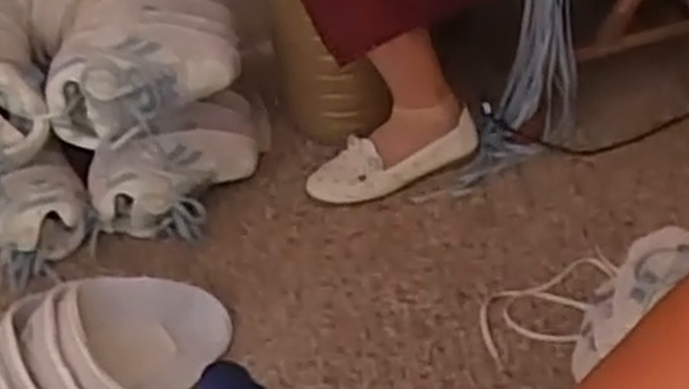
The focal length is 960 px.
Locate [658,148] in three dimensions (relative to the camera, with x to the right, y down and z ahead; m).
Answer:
(0.403, -0.059, 1.238)

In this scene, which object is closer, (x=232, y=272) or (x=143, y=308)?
(x=143, y=308)

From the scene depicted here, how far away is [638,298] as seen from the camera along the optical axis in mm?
777

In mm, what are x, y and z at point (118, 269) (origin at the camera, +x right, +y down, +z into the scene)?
(-293, 96, 1234)

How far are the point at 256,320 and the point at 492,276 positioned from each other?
0.925ft

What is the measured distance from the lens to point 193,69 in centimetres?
116.1

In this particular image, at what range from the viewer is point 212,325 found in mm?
1082

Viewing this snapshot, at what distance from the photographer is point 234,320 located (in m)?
1.114

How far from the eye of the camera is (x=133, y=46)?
1133 millimetres

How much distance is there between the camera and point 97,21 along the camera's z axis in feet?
3.715

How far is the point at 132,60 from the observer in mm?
1128

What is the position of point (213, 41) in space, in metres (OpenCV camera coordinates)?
(-0.158, -0.184, 1.164)

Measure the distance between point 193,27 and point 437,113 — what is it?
325 millimetres

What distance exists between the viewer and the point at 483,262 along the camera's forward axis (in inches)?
45.13

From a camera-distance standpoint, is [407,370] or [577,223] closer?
[407,370]

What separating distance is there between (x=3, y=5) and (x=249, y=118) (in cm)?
35.3

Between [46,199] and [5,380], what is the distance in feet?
0.940

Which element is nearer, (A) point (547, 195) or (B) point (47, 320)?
(B) point (47, 320)

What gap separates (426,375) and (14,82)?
57.0cm

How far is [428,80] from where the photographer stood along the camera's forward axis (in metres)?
1.180

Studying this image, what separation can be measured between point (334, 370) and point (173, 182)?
330mm
